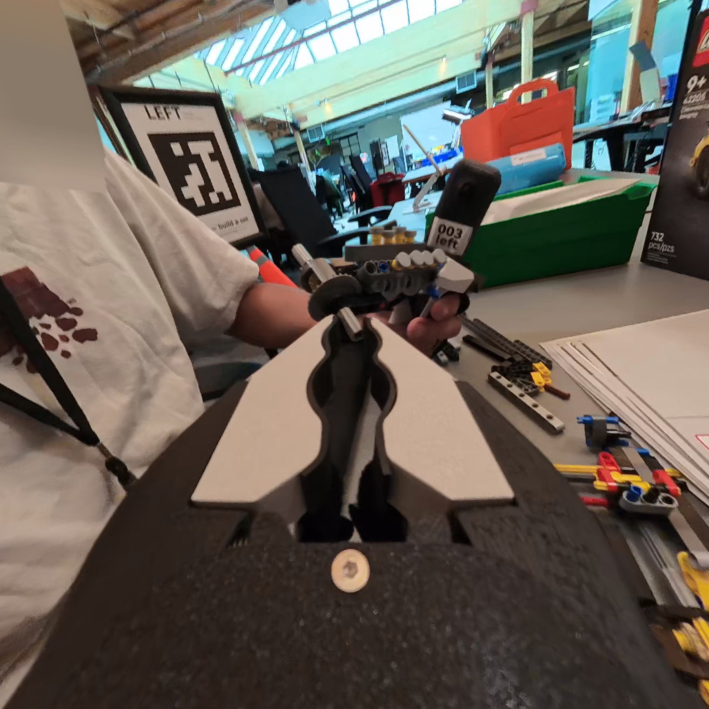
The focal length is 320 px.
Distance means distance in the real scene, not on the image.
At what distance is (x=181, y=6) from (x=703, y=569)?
618.2 centimetres

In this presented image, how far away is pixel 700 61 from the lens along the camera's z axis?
32.6 centimetres

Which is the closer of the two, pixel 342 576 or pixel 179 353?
pixel 342 576

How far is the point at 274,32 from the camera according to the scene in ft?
16.024

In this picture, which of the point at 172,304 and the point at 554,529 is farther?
the point at 172,304

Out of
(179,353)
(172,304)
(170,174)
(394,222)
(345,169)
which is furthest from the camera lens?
(345,169)

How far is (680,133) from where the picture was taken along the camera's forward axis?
1.175 feet

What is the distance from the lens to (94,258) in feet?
0.940

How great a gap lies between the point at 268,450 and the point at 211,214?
758 mm

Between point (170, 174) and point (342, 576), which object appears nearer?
point (342, 576)

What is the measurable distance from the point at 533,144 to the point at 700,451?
4.407ft

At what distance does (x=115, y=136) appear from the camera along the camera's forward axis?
1366 millimetres

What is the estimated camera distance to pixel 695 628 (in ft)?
0.449

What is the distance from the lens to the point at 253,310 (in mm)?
438

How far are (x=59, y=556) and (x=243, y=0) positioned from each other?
5761mm

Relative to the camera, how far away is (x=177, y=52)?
4114 mm

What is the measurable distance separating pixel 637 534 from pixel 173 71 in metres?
7.220

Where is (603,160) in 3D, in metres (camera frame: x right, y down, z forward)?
(2.757, -2.147, 3.465)

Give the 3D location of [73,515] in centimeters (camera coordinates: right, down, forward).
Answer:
(-20.0, 11.5, 22.8)

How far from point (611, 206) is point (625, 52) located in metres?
6.086

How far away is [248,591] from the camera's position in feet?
0.156

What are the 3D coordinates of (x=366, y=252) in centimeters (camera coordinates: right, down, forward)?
(0.7, -5.4, 16.8)

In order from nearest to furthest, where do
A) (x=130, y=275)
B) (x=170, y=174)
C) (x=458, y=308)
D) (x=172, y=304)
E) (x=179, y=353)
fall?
(x=458, y=308) < (x=130, y=275) < (x=179, y=353) < (x=172, y=304) < (x=170, y=174)
